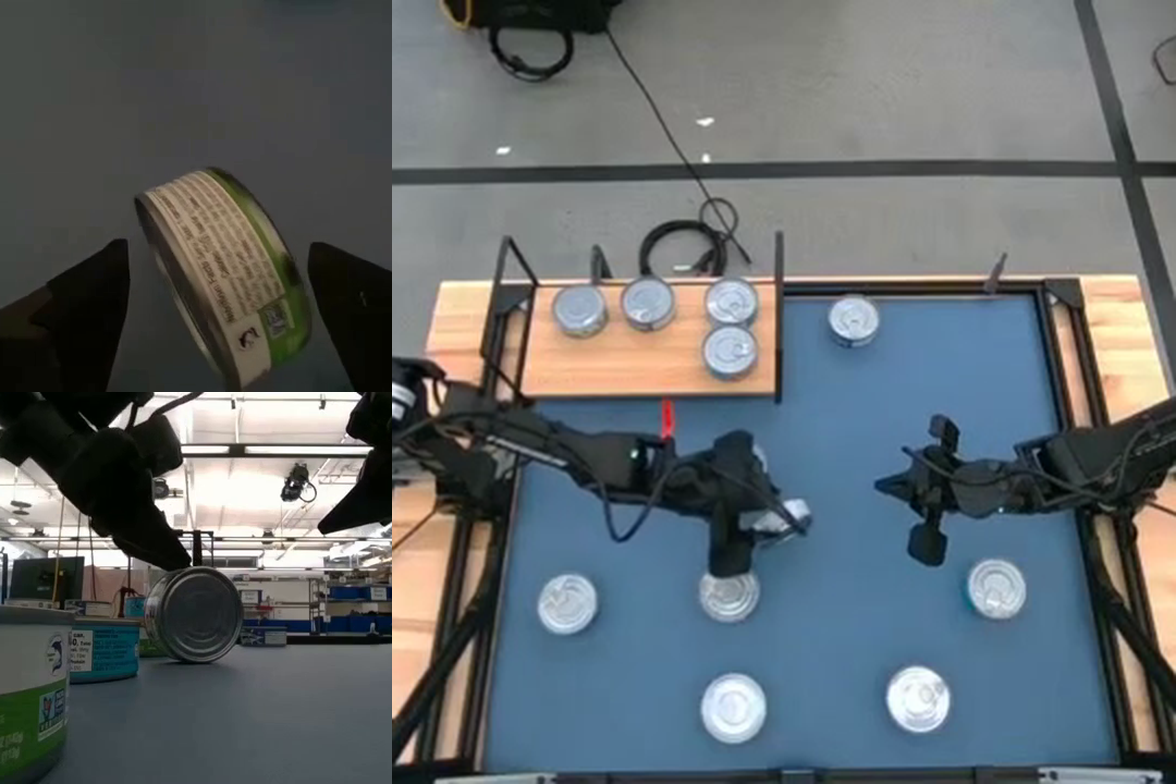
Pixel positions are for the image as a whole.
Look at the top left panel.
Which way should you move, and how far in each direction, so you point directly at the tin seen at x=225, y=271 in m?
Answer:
right by 0.000, down by 0.003
